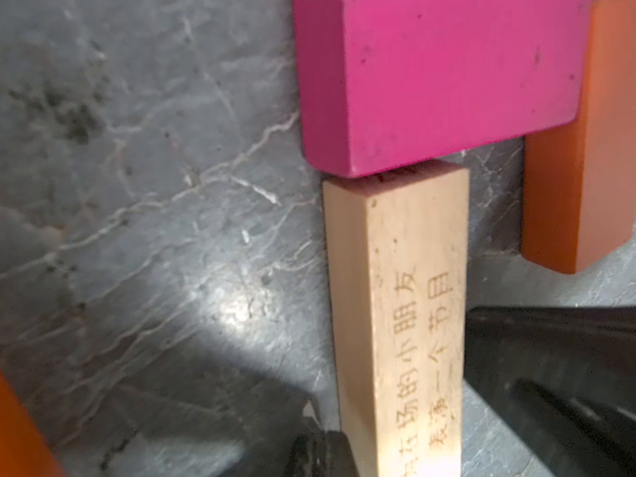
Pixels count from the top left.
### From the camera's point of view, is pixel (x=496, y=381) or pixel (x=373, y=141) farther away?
I'd go with pixel (x=496, y=381).

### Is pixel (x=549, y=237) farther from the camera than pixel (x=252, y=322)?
yep

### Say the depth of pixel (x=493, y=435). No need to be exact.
It's about 14cm away.

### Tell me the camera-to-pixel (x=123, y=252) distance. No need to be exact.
It's about 6cm away.

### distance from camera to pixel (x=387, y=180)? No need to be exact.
It's about 7cm away.

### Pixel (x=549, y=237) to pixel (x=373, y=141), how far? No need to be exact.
Best guess: 7cm.

